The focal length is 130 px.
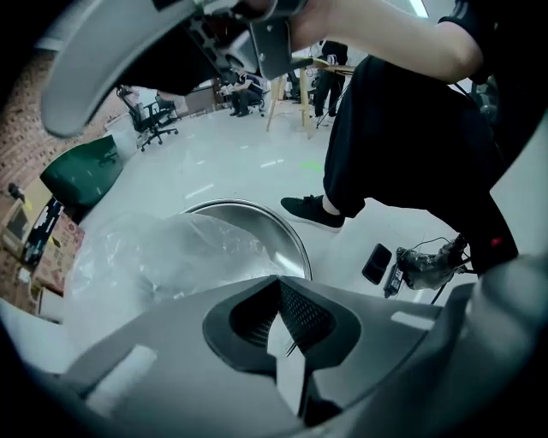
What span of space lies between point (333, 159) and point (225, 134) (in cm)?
148.0

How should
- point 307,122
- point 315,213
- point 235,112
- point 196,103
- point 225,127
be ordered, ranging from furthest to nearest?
1. point 196,103
2. point 235,112
3. point 225,127
4. point 307,122
5. point 315,213

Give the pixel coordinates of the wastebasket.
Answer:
[275, 225]

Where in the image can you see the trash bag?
(145,257)

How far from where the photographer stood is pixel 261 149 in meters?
1.01

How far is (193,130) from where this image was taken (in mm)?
1646

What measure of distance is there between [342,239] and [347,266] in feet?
0.36

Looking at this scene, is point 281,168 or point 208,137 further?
point 208,137

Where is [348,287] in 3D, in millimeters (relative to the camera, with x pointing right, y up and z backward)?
(253, -255, -375)

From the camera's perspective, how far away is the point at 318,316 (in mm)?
62

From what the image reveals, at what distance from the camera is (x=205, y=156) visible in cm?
98.3

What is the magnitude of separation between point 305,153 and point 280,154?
19.8 cm

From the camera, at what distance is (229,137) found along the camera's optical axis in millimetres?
1241

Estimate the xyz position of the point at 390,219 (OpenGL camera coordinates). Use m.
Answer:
(0.592, -0.027, -0.533)

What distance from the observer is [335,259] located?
439 mm

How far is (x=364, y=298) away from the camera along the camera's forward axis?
6.2 centimetres

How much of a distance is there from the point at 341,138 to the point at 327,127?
1.69 meters

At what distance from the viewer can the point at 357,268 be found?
1.358 ft

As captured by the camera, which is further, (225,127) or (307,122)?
(225,127)
